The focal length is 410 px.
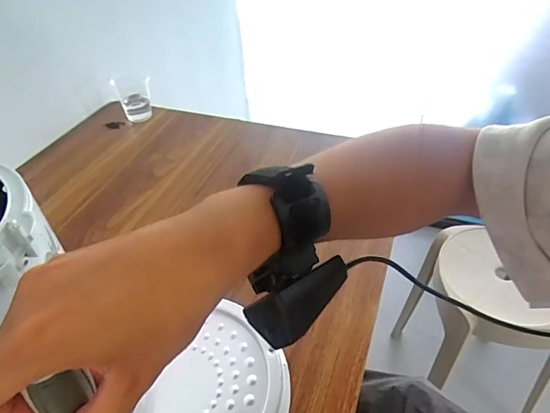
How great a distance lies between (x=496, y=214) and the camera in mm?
276

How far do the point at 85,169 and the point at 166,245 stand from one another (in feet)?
1.793

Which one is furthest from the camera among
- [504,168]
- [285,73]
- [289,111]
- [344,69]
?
[289,111]

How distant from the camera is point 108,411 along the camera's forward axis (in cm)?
18.8

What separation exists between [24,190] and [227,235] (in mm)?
240

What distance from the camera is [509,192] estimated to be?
26.7cm

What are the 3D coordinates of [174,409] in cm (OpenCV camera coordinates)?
(-8.9, 17.8, 35.7)

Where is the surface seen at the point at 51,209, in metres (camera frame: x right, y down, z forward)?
(-0.322, 0.005, 0.585)

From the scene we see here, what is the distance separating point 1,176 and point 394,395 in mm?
486

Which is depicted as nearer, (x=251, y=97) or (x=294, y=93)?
(x=294, y=93)

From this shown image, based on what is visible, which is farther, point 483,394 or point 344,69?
point 344,69

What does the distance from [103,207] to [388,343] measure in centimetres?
95.7

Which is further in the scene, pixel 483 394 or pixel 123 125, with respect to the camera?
pixel 483 394

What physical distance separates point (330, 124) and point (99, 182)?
0.984 m

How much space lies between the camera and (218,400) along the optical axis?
35.9cm

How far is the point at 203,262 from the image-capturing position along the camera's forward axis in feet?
0.623

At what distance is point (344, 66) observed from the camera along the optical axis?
1151 millimetres

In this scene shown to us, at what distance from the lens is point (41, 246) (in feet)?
1.109

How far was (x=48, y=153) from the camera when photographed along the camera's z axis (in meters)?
0.693

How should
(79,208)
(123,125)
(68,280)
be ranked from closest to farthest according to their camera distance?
(68,280)
(79,208)
(123,125)

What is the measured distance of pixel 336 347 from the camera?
1.325 ft

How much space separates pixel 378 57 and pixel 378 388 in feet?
2.834

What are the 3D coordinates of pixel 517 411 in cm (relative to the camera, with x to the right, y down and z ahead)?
(60.1, 51.0, 100.6)
